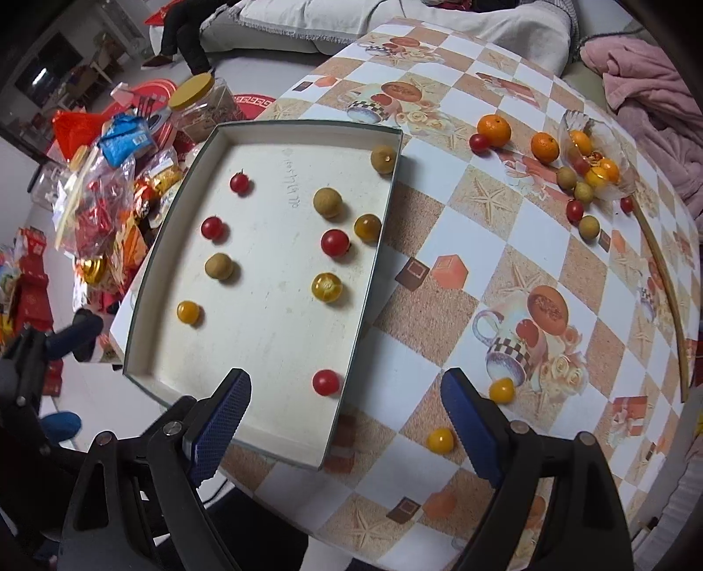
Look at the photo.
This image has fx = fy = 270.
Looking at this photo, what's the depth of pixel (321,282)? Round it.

From the viewpoint of this photo, pixel (321,282) is 0.20 m away.

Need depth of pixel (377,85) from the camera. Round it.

Pixel (377,85) lies at roughly 0.26 m from the camera.

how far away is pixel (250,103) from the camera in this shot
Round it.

From the viewpoint of this photo, pixel (250,103) is 0.54 m away.

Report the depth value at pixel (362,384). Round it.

Seen from the camera, pixel (362,384) lies at a depth of 0.20 m.

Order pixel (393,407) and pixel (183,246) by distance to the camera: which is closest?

Looking at pixel (393,407) and pixel (183,246), the camera sits closer to pixel (393,407).

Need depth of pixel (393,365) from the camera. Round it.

Seen from the camera, pixel (393,365) lies at a depth of 0.20 m.

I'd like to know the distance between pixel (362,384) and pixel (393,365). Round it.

Pixel (362,384) and pixel (393,365) sit about 0.03 m from each other.

